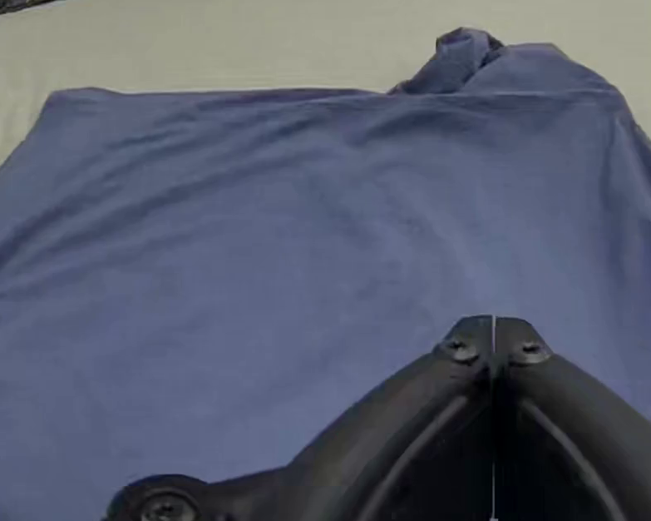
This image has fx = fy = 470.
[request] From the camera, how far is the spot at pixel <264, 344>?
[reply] About 28.9cm
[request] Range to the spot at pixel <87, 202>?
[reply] About 40.8cm
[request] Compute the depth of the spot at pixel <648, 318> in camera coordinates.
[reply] About 22.9cm
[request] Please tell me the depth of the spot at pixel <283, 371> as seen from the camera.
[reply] About 27.6cm
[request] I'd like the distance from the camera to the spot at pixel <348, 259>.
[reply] About 31.8cm
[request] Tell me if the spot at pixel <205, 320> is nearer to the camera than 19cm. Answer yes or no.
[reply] No
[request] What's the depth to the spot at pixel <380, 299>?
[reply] About 29.2cm
